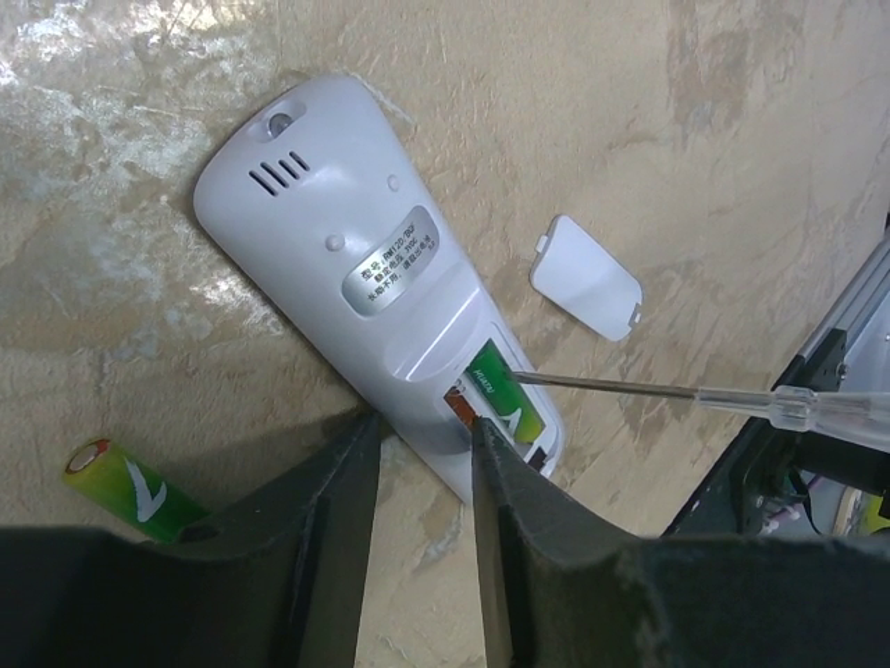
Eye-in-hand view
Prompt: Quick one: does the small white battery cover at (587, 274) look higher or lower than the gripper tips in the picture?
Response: higher

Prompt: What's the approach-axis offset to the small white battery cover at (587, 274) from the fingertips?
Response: approximately 2.6 inches

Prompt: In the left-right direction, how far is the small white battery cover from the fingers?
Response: 2.2 inches right

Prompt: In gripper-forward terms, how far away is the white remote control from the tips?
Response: approximately 0.3 inches

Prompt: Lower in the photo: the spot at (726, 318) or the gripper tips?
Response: the gripper tips

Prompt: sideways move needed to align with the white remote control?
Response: 0.5 inches left

